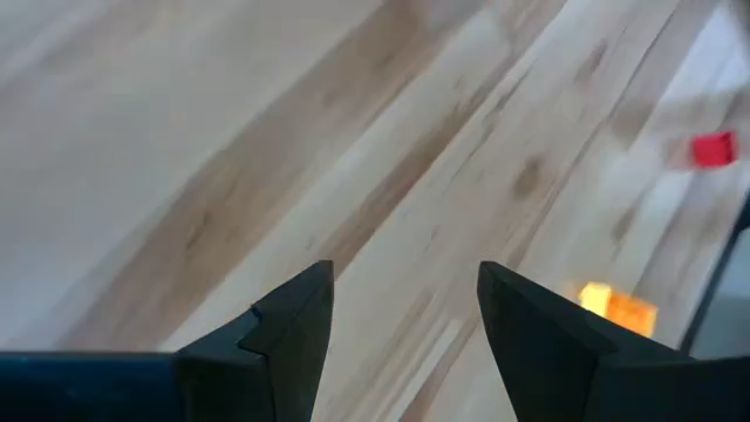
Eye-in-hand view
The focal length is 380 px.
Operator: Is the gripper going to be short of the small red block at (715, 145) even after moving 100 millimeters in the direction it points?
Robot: yes
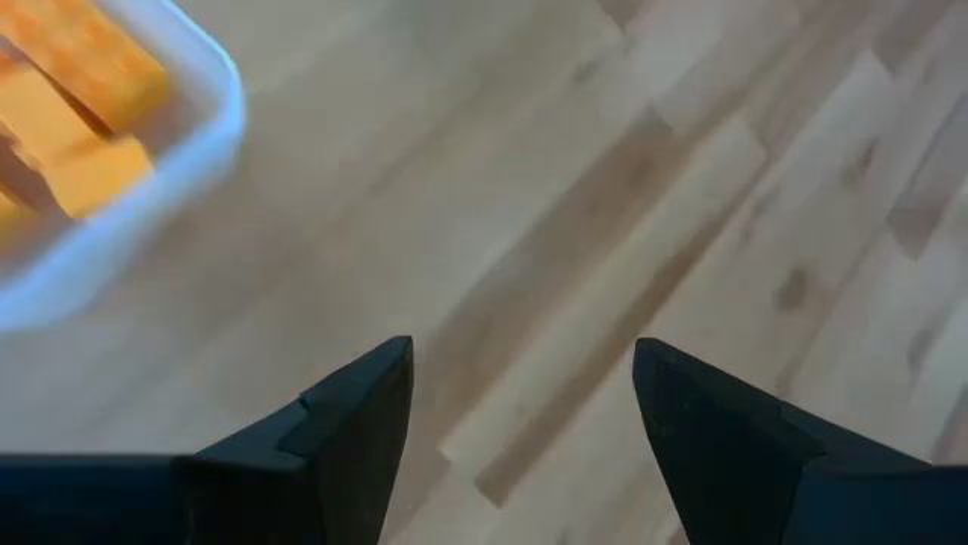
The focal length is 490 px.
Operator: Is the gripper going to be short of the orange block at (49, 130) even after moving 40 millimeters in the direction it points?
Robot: yes
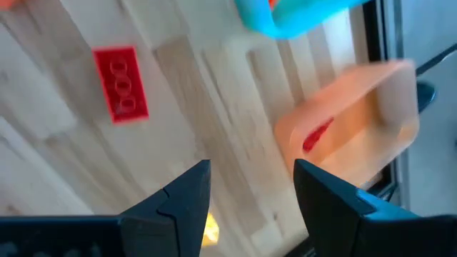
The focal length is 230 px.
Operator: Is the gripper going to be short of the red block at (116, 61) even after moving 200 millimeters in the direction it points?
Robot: no
